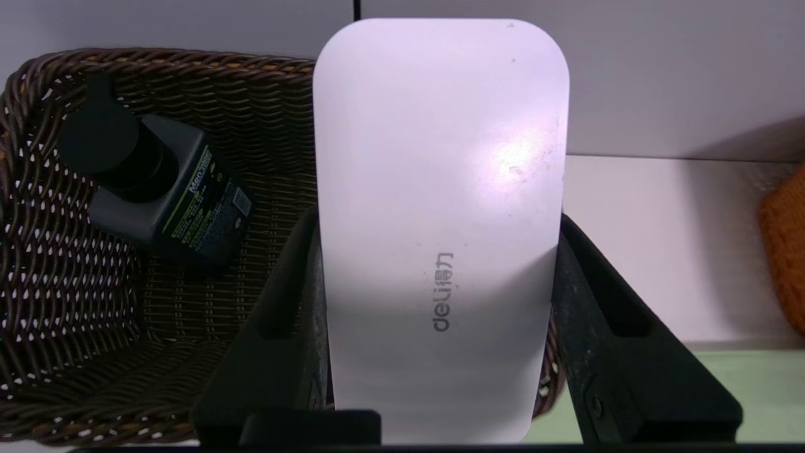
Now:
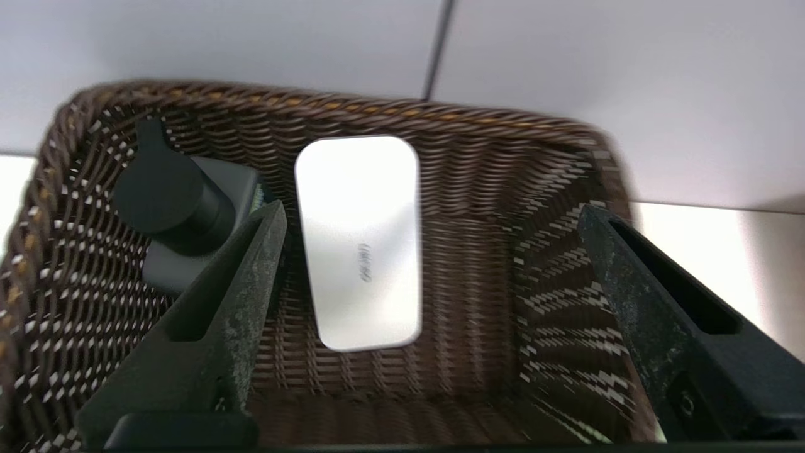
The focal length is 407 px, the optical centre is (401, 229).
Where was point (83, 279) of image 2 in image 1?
[46, 235]
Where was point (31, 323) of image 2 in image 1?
[1, 273]
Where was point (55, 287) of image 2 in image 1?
[18, 241]
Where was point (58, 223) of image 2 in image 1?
[17, 183]
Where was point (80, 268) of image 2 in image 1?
[41, 225]
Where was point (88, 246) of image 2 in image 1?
[50, 206]
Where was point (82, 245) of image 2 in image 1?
[42, 205]
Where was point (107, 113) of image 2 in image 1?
[58, 81]
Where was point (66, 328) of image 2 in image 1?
[33, 279]
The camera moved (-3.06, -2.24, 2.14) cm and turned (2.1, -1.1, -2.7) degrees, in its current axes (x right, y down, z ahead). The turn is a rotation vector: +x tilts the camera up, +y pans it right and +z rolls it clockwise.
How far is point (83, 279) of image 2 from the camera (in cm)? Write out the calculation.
Same point in image 1: (46, 235)
Lens distortion: small
With the camera's turn undone = (46, 235) rotated by (-2.1, 1.1, 2.7) degrees = (59, 233)
Parallax in y = 233 − 279 = -46 px
Pixels from centre = 233 − 229 = 4 px
Depth = (focal length × move down − pixels from centre × move ahead) / parallax = (407 × (-2.24) − 4 × 2.14) / (-46) = (-911.68 − 8.56) / (-46) = -920.24 / (-46) = 20.0 cm
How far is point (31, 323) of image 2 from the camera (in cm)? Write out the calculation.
Same point in image 1: (1, 273)
Lens distortion: small
With the camera's turn undone = (1, 273) rotated by (-2.1, 1.1, 2.7) degrees = (13, 269)
Parallax in y = 269 − 323 = -54 px
Pixels from centre = 269 − 229 = 40 px
Depth = (focal length × move down − pixels from centre × move ahead) / parallax = (407 × (-2.24) − 40 × 2.14) / (-54) = (-911.68 − 85.6) / (-54) = -997.28 / (-54) = 18.5 cm
